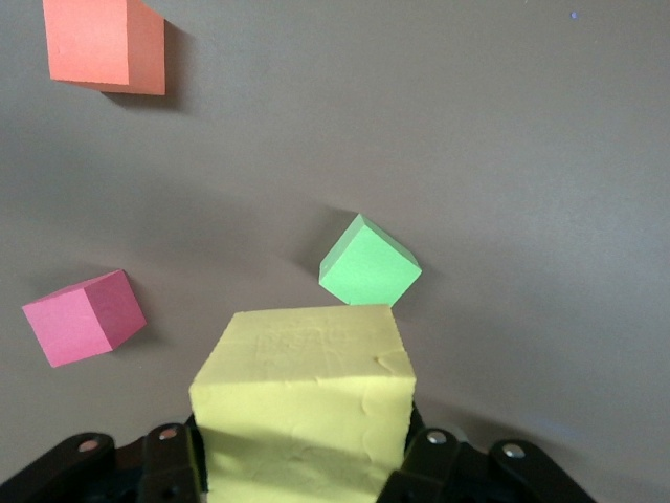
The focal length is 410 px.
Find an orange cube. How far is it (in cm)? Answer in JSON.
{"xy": [106, 44], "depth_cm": 28.8}
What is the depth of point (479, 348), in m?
0.40
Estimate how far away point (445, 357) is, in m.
0.40
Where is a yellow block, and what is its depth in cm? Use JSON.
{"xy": [300, 393], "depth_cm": 11.3}
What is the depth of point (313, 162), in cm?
36.0
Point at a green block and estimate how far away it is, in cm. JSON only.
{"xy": [369, 267], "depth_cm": 31.9}
